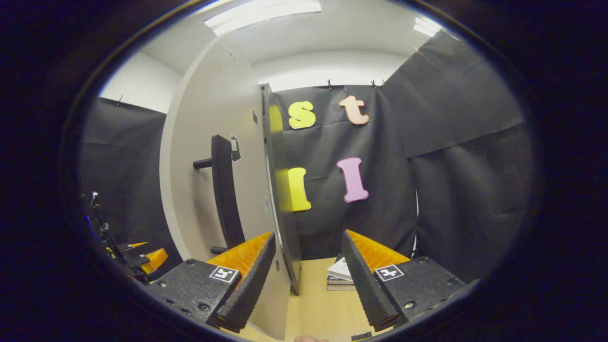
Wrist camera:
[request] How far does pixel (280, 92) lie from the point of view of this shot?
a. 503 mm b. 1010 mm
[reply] b
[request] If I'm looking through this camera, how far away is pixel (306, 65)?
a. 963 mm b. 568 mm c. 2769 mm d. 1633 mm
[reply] a
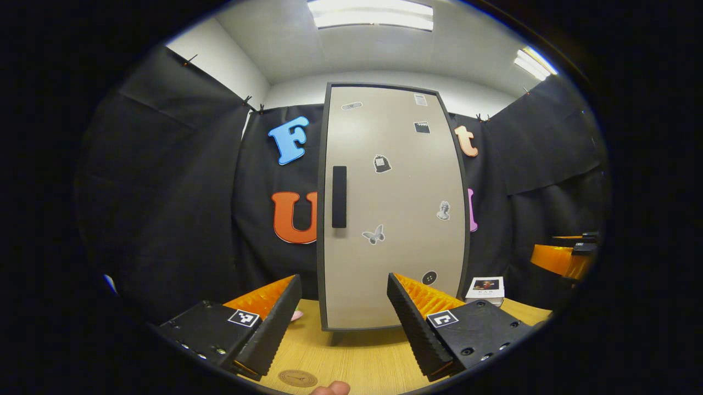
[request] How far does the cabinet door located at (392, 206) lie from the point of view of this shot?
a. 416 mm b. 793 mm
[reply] a
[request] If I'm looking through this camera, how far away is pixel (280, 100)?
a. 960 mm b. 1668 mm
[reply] b
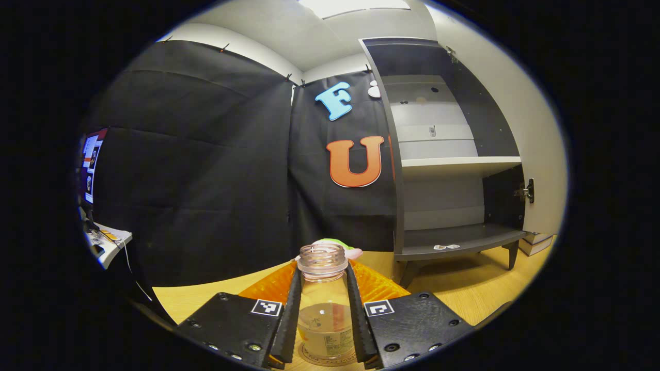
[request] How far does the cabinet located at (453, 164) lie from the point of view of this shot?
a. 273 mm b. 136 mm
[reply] a
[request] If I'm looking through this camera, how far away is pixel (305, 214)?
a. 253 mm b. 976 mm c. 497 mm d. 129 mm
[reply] b
